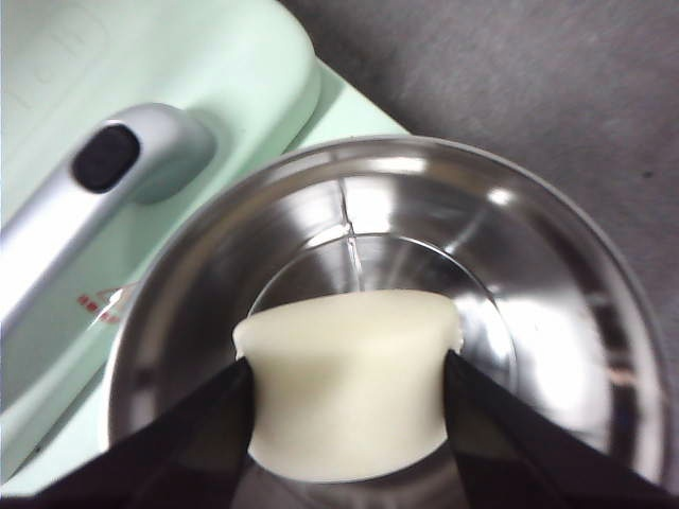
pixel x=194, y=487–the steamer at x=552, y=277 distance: 11.3 cm
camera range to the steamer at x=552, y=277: 14.6 cm
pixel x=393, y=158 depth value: 13.6 cm
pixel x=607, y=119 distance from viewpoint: 28.2 cm
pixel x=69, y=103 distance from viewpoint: 18.4 cm
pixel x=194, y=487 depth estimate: 8.4 cm
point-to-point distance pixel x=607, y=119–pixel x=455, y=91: 9.0 cm
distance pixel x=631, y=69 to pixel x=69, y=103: 29.6 cm
